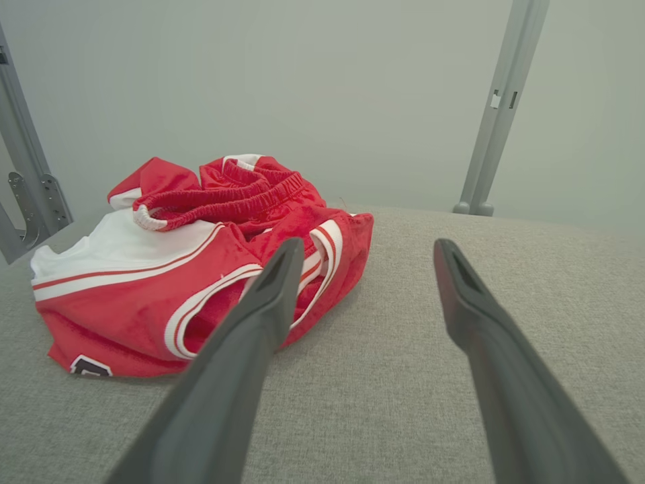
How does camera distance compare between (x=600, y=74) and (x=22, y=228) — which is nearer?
(x=600, y=74)

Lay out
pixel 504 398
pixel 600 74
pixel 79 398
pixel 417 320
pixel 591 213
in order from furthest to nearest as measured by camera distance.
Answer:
pixel 591 213, pixel 600 74, pixel 417 320, pixel 79 398, pixel 504 398

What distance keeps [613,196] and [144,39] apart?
99.4 cm

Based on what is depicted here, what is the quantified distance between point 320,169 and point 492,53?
388 mm

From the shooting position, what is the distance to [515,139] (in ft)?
1.989

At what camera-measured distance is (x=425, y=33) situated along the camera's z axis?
1.752 feet

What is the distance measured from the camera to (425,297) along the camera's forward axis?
11.04 inches

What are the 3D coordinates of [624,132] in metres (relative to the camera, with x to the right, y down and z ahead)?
(0.603, -0.220, 0.574)

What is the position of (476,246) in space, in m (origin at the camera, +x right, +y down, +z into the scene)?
(0.174, 0.005, 0.355)

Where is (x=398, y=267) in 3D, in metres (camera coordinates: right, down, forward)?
(0.074, 0.025, 0.316)

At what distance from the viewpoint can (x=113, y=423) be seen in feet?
0.647

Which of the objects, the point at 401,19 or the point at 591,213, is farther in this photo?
the point at 591,213

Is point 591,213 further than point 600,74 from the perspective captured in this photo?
Yes

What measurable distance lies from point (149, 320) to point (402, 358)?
16.3 cm

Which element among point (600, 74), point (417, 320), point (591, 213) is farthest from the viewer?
point (591, 213)

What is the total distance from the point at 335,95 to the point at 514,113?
1.117 ft

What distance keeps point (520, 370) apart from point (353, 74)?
0.623m

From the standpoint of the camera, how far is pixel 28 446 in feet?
0.612

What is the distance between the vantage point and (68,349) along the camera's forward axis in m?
0.220

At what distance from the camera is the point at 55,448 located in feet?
0.611

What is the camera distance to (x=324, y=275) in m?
0.227

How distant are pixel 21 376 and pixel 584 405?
14.33 inches

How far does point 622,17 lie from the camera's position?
1.558ft
